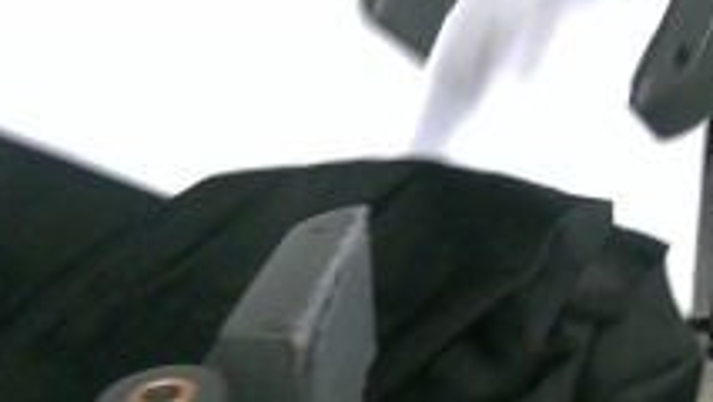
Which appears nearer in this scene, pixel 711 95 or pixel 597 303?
pixel 711 95

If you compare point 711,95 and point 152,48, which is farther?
point 152,48

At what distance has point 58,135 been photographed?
0.621 ft

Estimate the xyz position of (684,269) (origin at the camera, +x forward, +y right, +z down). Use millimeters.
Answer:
(214, 103, 21)

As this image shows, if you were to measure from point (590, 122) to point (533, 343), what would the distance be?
8.6 cm

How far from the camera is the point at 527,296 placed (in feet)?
0.616

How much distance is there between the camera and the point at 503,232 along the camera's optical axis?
196mm

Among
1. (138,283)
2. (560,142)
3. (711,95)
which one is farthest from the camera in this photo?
(560,142)

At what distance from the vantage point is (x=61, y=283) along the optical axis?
17.1cm

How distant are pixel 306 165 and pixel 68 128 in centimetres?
5.7

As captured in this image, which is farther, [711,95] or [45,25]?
[45,25]

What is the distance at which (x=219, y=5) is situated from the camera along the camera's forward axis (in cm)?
22.0

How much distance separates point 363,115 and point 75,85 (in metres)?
0.074

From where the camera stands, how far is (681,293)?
0.683 ft

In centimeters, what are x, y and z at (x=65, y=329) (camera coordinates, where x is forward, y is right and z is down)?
(16.6, -6.1, 2.8)

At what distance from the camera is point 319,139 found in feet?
0.675

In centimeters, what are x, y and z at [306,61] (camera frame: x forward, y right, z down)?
(21.7, -1.4, -4.0)

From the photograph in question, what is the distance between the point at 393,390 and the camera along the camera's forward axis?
174 millimetres

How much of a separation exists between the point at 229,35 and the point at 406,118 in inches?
2.17

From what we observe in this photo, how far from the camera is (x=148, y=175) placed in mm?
189

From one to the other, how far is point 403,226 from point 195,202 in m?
0.052

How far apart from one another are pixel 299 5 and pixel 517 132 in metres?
0.077

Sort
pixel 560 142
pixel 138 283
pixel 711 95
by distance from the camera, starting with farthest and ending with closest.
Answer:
pixel 560 142 → pixel 138 283 → pixel 711 95
